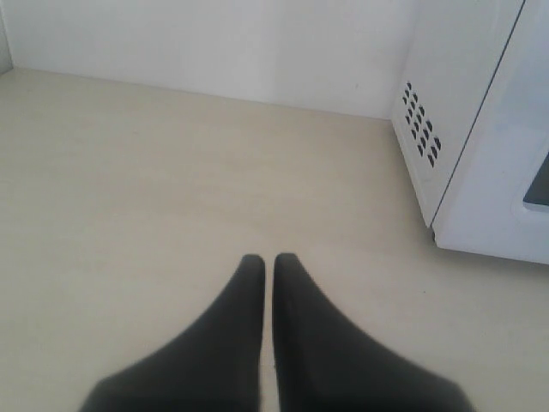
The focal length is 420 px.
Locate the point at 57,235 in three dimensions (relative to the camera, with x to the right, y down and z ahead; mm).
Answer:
(-201, 45, 397)

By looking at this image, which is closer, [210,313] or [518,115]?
[210,313]

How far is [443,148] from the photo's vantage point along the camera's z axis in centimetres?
42.3

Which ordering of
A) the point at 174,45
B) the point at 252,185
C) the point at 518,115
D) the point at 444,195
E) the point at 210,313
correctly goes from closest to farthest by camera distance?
1. the point at 210,313
2. the point at 518,115
3. the point at 444,195
4. the point at 252,185
5. the point at 174,45

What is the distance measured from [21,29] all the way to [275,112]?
427 millimetres

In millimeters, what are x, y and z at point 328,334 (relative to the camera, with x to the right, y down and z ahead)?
(10, 26, 75)

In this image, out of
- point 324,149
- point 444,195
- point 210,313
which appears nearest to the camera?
point 210,313

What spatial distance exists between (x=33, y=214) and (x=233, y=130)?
11.13 inches

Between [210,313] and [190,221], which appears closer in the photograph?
[210,313]

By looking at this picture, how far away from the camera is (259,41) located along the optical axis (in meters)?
0.641

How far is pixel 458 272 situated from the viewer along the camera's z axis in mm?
409

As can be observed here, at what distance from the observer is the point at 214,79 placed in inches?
27.02

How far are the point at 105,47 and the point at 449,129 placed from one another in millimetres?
539

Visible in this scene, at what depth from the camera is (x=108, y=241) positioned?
399 mm

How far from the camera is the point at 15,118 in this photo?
0.572 metres

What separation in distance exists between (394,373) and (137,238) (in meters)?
0.376

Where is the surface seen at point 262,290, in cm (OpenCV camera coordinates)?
(-0.2, 2.3, 9.2)

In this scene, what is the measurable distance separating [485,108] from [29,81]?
65.5cm

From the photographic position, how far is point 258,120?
647mm

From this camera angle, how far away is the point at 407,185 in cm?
53.4

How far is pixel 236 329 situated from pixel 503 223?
0.369 m

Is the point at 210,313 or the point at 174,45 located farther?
the point at 174,45

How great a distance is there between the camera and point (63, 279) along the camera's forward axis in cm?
35.6
